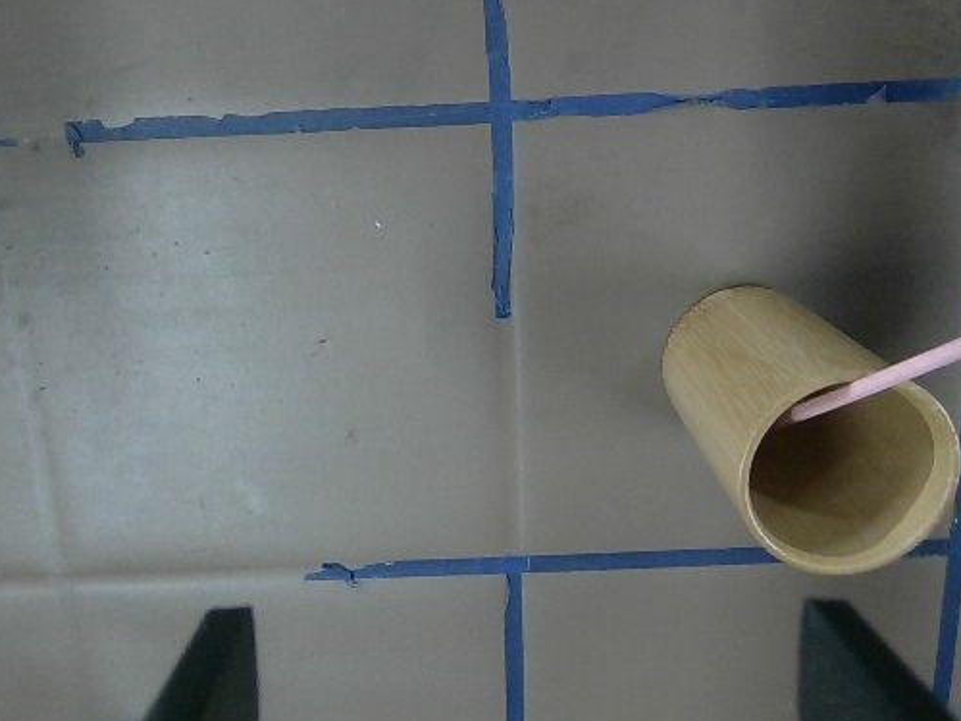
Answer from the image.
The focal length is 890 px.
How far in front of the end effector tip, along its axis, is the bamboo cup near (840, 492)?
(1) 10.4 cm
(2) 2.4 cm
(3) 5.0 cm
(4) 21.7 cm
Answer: (4)
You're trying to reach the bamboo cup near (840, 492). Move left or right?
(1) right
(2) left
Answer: (1)
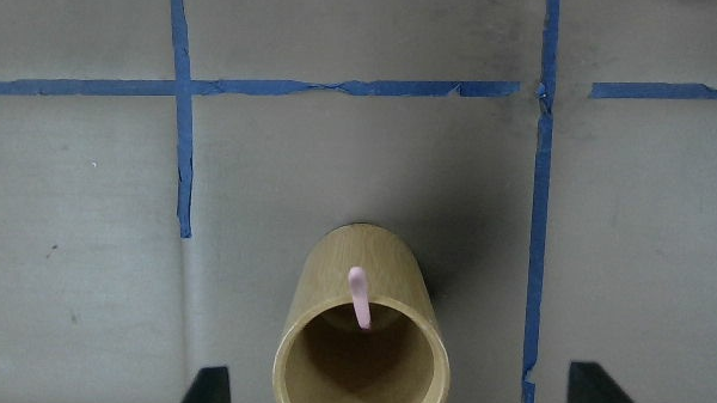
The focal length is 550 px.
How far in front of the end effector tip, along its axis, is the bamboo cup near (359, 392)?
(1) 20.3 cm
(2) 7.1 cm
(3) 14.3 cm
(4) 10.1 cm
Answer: (3)
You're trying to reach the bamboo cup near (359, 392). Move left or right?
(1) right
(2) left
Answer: (2)
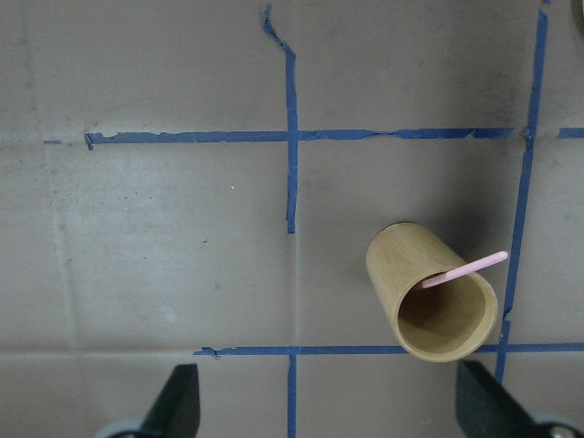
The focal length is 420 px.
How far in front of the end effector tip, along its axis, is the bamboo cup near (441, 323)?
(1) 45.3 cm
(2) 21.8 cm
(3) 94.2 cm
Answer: (2)
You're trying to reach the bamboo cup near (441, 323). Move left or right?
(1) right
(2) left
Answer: (1)
